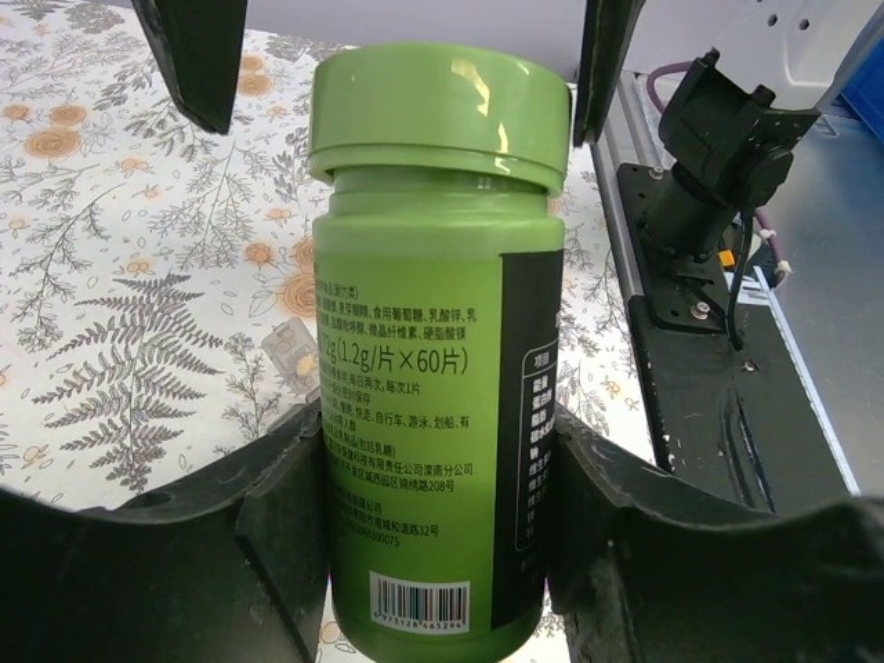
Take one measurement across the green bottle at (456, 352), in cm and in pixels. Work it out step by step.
Physical span ≈ 4.5 cm
Endpoints: (319, 352), (557, 352)
Span in pixels = 557 - 319 = 238 px
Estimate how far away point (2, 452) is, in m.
0.284
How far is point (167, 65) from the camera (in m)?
0.109
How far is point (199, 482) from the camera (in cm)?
8.3
